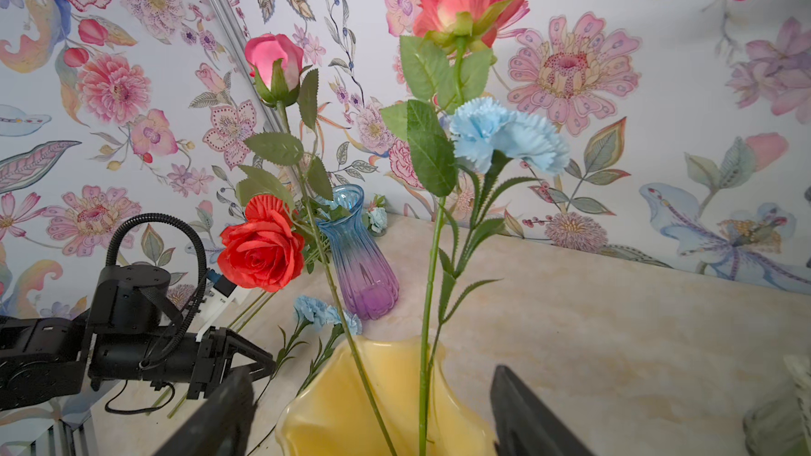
If I'm facing the camera, should I look to my left or right of the yellow vase to find the blue bloom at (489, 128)?
A. right
B. left
Answer: B
If the arm jogs its gripper a bit to the right in the camera image, does that move it toward or away from the blue bloom?
A. toward
B. away from
Answer: A
